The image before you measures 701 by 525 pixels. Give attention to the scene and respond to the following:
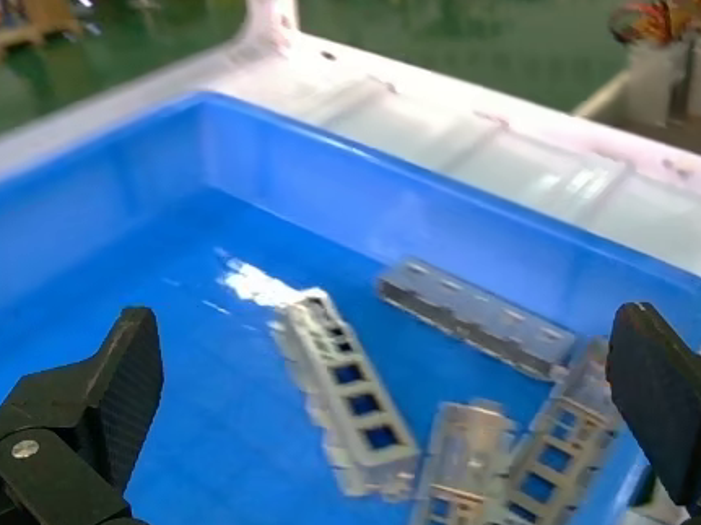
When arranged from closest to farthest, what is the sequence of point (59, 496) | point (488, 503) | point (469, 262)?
point (59, 496) → point (488, 503) → point (469, 262)

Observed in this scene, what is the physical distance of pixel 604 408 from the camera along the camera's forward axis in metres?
0.354

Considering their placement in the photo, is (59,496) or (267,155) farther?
(267,155)

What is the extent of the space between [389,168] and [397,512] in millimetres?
206

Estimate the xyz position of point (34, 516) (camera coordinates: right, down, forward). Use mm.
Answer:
(-41, 33, 89)

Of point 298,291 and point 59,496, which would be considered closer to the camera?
point 59,496

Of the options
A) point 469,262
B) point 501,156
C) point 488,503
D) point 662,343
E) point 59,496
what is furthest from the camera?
point 501,156

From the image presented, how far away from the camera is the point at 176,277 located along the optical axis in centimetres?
44.0

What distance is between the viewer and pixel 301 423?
352 millimetres

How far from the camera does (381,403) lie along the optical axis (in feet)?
1.097

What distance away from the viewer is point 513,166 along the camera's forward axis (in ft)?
1.914

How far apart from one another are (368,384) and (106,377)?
0.228m

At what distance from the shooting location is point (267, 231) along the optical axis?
1.589 feet

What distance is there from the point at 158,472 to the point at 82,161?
0.682ft

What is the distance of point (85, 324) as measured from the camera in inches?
15.91

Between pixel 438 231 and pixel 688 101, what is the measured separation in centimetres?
129.7

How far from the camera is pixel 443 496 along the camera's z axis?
1.024 feet

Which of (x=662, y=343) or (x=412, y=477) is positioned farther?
(x=412, y=477)

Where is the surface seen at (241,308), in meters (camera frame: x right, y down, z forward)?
(-0.065, 0.027, 0.421)

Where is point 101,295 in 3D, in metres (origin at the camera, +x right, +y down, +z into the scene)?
(-0.151, 0.020, 0.425)

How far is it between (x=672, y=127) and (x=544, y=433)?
130.8 centimetres

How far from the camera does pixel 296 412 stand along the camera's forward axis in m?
0.359

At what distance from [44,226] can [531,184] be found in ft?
1.170
